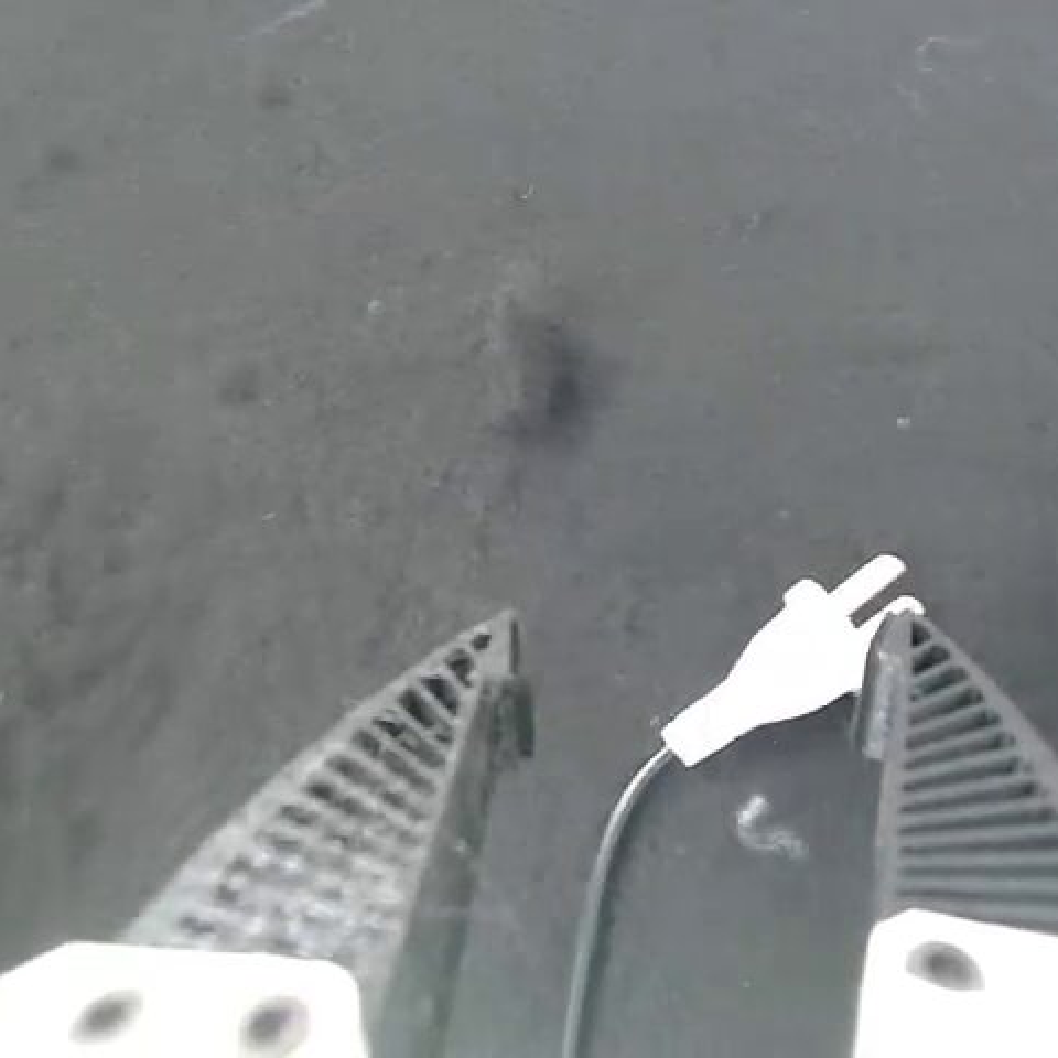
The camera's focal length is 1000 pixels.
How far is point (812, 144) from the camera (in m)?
0.24
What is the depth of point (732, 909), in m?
0.18
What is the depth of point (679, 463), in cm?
21.4
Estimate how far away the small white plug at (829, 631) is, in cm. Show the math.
Real span ~ 5.0 cm
Edge pixels: (726, 745), (895, 559)
Span in pixels = sqrt((895 - 726)**2 + (745 - 559)**2) = 251 px
Depth = focal length * real span / span in pixels = 1000 * 5.0 / 251 = 19.9 cm
